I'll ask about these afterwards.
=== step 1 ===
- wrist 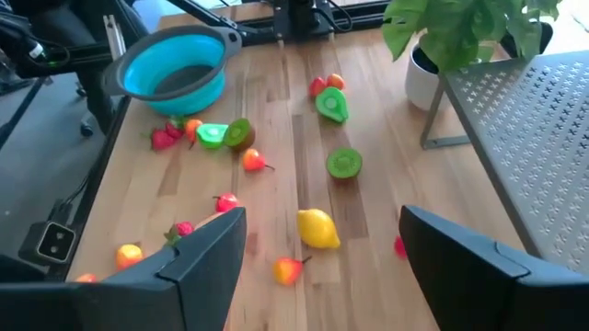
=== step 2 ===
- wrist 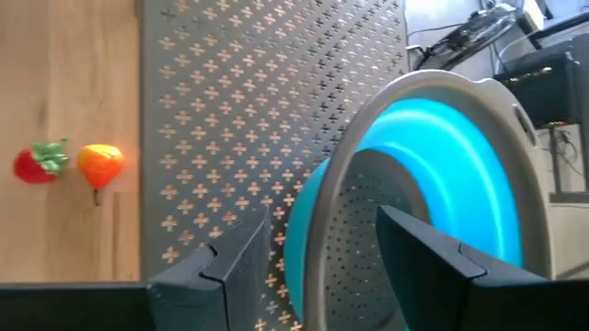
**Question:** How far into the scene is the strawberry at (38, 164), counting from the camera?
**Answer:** 8.5 inches.

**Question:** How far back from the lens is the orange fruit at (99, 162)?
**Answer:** 9.0 inches.

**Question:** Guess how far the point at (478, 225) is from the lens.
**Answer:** 8.7 inches.

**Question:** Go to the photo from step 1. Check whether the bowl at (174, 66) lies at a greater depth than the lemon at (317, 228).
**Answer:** Yes.

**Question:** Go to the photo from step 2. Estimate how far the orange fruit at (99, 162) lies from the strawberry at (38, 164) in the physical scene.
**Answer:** 1.5 inches.

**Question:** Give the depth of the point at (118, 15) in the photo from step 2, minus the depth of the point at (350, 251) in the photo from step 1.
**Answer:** -4.0 inches.

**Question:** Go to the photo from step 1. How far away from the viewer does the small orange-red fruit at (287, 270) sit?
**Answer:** 13.5 inches.

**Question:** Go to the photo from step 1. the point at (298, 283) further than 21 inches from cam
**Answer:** No.

